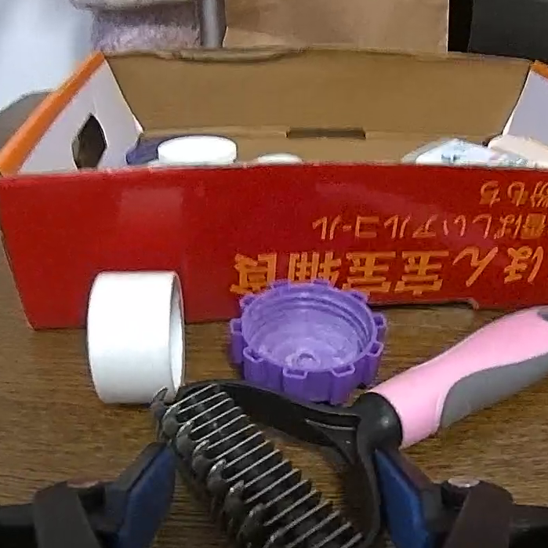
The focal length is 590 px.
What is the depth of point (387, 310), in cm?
24.3
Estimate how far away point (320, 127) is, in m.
0.418
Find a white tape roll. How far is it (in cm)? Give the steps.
Pixel: (132, 308)
Edge pixels: (135, 272), (135, 403)
Size in pixels = 403 - 272 = 131 px
Real size ≈ 4.3 cm
Distance = focal length · real size / size in pixels = 590 · 4.3 / 131 = 19.4 cm
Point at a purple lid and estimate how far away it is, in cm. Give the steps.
Pixel: (302, 339)
Edge pixels: (240, 315), (379, 362)
Size in pixels = √((379 - 240)² + (362 - 315)²) = 147 px
Real size ≈ 5.0 cm
Distance = focal length · real size / size in pixels = 590 · 5.0 / 147 = 20.1 cm
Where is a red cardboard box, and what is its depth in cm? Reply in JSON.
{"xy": [376, 223], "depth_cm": 21.2}
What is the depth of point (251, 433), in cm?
16.2
